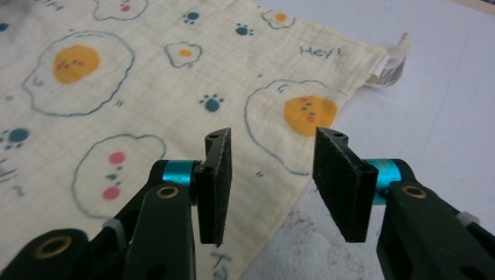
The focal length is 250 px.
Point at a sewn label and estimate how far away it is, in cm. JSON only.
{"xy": [390, 64], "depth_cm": 20.2}
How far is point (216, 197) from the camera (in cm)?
7.5
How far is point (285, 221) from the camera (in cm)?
13.3
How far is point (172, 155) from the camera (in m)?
0.151
